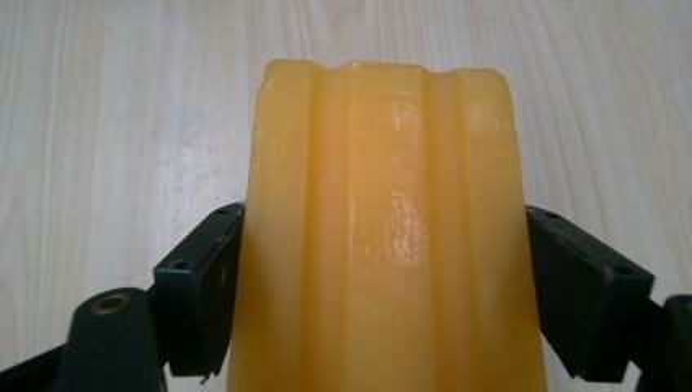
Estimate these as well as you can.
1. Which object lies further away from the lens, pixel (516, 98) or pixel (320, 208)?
pixel (516, 98)
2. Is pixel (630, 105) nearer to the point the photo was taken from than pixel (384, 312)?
no
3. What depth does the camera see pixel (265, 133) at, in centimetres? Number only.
8.7
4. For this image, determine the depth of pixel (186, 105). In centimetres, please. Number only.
19.6
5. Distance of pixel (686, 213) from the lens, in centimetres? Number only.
18.9
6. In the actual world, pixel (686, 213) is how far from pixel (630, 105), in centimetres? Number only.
6.6
